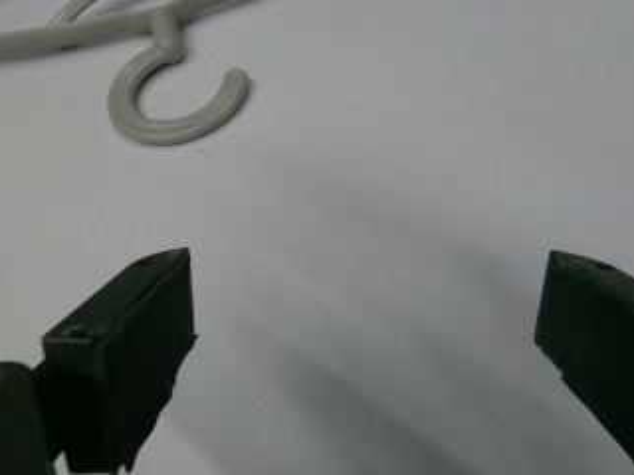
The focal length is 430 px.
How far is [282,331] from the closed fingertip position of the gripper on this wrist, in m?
0.038

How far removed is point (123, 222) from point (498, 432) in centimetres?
14.4

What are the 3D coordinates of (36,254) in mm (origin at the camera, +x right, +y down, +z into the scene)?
(-105, 6, 162)

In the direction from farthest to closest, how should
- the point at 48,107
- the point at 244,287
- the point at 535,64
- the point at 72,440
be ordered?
1. the point at 48,107
2. the point at 535,64
3. the point at 244,287
4. the point at 72,440

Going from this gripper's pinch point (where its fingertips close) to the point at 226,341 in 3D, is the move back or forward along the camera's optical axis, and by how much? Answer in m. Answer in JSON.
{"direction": "forward", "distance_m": 0.022}

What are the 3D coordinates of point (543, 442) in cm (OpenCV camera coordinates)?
(5.8, 5.3, 10.9)

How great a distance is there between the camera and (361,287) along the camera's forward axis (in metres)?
0.139

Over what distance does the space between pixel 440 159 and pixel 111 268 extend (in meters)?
0.127

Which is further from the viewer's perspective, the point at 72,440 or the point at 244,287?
the point at 244,287

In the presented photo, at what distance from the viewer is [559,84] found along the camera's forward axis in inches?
6.93

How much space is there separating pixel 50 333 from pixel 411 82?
16.9 centimetres

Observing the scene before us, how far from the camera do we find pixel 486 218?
14.7 centimetres

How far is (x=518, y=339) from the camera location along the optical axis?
12.4 cm

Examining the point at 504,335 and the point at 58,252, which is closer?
the point at 504,335

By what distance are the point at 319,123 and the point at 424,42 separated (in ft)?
0.225

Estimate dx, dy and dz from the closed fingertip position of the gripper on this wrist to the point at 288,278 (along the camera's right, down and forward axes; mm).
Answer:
(-20, 7, 31)

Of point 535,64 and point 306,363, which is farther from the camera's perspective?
point 535,64

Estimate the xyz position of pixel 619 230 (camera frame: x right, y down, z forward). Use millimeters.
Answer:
(99, -2, 138)

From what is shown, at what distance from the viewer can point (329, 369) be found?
0.126 metres

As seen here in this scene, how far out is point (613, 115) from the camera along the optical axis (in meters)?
0.164

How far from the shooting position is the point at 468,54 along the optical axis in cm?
19.2

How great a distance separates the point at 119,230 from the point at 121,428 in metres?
0.113

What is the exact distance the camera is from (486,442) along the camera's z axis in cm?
11.1

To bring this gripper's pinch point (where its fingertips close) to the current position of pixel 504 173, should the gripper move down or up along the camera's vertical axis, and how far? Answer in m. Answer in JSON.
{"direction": "up", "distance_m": 0.030}

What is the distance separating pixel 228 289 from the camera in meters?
0.144

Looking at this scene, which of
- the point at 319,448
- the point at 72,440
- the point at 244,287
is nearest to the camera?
the point at 72,440

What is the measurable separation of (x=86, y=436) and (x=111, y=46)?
0.222m
